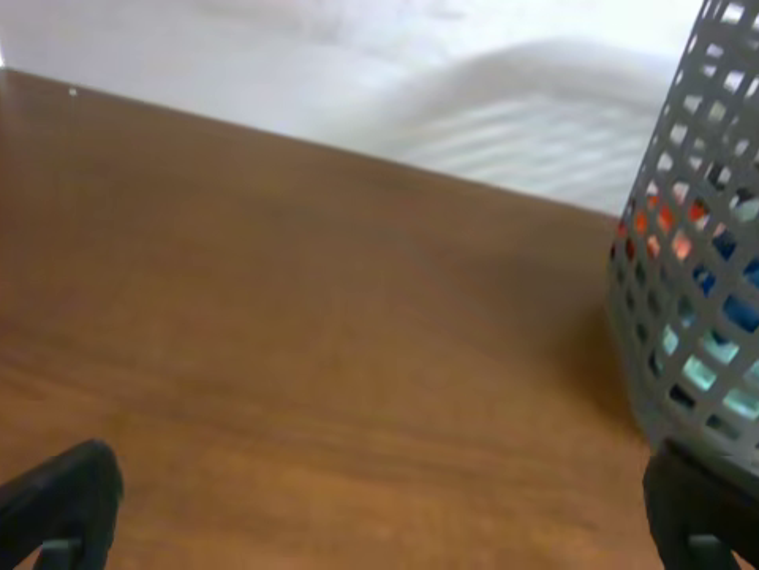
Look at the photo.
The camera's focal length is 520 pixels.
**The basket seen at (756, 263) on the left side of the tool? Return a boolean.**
False

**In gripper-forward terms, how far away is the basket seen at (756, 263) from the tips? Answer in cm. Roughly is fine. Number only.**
16

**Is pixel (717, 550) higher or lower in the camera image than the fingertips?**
Lower

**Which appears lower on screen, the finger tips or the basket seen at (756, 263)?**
The finger tips

